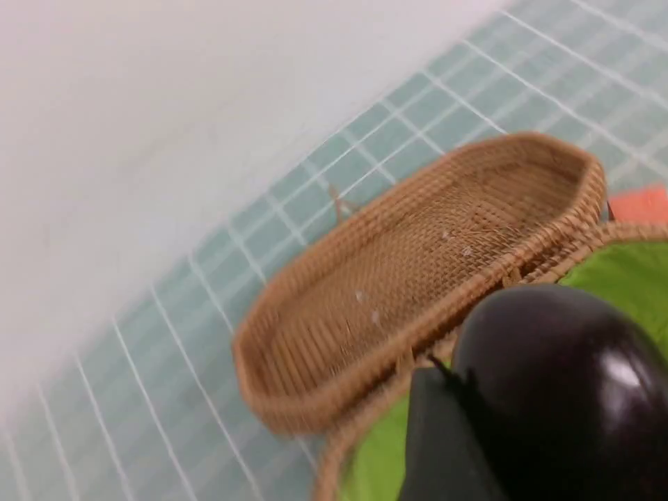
Question: For this image, determine the depth of the spot at pixel (137, 468).
Answer: about 52 centimetres

Question: Camera-wise, the spot at pixel (380, 225) or the spot at pixel (646, 474), which is closer?
Answer: the spot at pixel (646, 474)

Question: Find the distance between the spot at pixel (149, 55) and the camera.
Answer: about 51 centimetres

Question: Quick one: depth of the spot at pixel (66, 126)?
Answer: about 51 centimetres

Question: How far off is the spot at pixel (235, 380) from whoever took this picture?
Answer: about 53 centimetres

